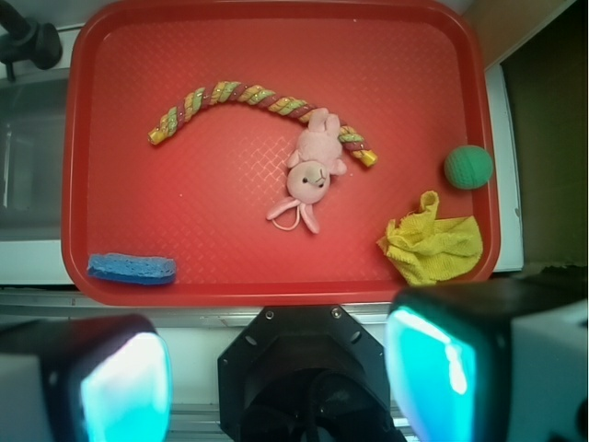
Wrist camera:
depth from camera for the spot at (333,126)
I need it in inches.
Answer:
about 10.3 inches
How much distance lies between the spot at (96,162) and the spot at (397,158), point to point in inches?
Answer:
about 11.3 inches
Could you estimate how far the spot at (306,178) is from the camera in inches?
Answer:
about 10.1 inches
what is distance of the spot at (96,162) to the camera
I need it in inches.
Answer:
about 11.1 inches
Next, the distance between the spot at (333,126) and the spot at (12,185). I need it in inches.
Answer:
about 12.5 inches
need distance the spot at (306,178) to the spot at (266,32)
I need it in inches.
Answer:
about 6.4 inches
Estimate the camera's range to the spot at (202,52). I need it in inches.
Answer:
about 11.5 inches
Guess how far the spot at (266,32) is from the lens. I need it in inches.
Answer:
about 11.6 inches
